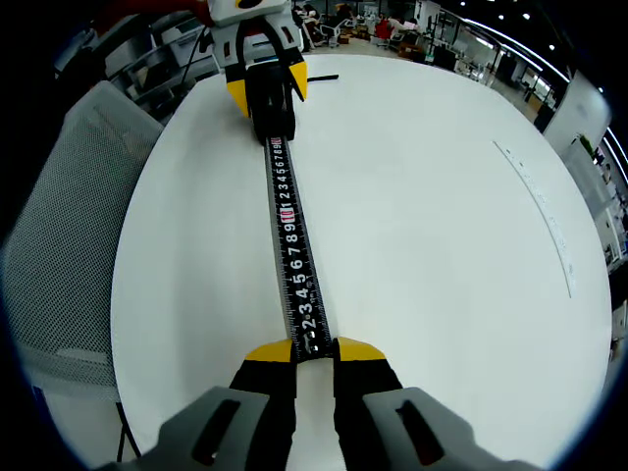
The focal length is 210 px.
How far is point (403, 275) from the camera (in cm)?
14.4
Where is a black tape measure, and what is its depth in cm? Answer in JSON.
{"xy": [301, 299], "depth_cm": 12.5}
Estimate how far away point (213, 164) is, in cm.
20.0
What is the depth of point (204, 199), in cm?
17.8
